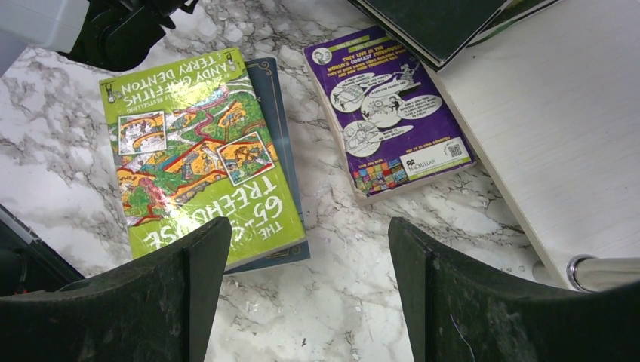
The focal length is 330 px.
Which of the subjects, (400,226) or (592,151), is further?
(592,151)

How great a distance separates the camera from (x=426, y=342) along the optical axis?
0.10m

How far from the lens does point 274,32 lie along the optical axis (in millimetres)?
435

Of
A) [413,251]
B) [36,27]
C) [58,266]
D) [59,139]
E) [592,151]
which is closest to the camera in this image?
[413,251]

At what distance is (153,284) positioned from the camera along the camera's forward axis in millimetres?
80

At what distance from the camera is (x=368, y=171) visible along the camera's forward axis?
34.1 centimetres

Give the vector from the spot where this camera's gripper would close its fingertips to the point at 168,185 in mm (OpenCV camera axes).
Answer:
(-120, -16, 119)

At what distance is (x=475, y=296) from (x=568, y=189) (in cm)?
27.2

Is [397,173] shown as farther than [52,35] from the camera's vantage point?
Yes

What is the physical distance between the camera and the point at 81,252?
39.6 cm

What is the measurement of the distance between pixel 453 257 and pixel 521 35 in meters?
0.32

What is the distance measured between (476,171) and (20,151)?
23.36 inches

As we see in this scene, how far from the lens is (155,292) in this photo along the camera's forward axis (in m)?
0.08

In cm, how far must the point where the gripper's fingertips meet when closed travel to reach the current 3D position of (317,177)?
22.9

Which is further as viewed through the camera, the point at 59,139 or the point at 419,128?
the point at 59,139

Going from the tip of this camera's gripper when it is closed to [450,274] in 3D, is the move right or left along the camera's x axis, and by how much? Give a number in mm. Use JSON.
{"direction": "right", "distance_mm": 39}

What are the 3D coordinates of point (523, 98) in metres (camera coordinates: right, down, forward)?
(0.185, -0.078, 0.299)

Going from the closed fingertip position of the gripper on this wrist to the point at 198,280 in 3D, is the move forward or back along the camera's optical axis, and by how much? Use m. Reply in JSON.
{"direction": "back", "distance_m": 0.040}

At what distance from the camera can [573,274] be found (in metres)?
0.26

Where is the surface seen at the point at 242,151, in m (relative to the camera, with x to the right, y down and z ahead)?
(-0.069, -0.027, 0.282)

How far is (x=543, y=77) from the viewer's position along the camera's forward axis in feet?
0.99

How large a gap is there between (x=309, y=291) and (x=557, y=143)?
0.27 metres

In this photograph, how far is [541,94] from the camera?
0.30m

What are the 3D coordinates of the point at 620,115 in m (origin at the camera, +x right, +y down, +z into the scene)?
(0.261, -0.059, 0.283)

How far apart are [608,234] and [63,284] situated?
558 millimetres

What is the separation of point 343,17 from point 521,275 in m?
0.37

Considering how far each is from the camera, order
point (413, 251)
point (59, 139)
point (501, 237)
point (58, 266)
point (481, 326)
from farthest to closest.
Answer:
point (59, 139)
point (58, 266)
point (501, 237)
point (413, 251)
point (481, 326)
